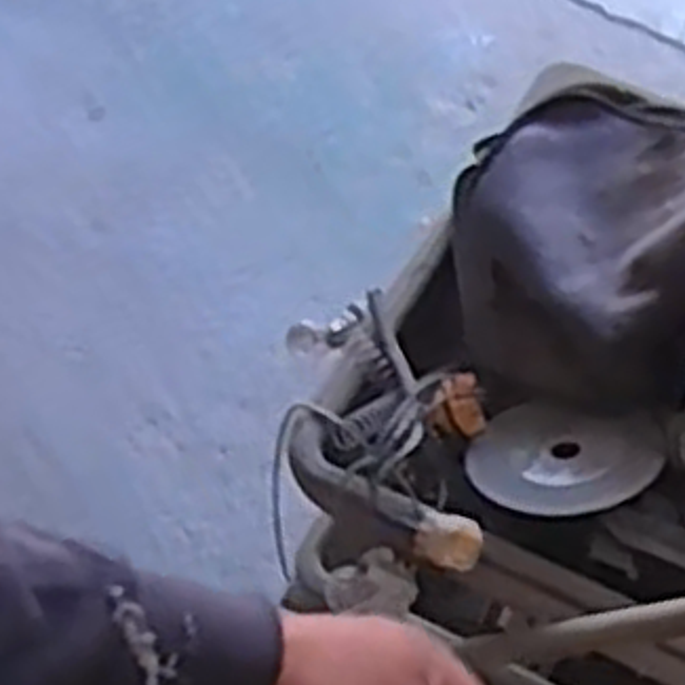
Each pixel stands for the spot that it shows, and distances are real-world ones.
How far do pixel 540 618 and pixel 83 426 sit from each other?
111.6cm

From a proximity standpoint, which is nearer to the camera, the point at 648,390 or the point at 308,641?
the point at 308,641

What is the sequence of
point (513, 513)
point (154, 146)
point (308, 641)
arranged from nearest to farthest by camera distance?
point (308, 641) → point (513, 513) → point (154, 146)

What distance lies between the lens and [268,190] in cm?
194.9

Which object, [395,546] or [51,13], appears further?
[51,13]

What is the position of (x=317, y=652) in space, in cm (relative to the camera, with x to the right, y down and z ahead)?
(-0.8, 10.4, 48.0)

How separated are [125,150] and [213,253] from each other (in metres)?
0.227

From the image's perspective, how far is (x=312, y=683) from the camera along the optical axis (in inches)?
18.74

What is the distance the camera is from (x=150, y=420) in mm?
1712

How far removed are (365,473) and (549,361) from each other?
121mm

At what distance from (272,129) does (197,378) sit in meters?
0.440

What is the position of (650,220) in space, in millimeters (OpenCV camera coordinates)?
(172, -68, 758)

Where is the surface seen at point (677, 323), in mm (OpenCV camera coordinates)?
(180, -10, 729)

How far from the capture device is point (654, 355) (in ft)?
2.407

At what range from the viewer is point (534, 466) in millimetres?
726

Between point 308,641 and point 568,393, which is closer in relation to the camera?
point 308,641

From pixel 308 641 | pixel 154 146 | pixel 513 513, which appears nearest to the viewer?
pixel 308 641

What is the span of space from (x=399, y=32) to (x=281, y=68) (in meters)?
0.195

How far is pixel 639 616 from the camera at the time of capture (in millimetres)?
624

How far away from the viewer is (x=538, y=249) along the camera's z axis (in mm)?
756

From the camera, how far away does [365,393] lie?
0.762m

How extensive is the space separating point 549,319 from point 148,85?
4.573ft

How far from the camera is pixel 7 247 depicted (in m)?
1.916
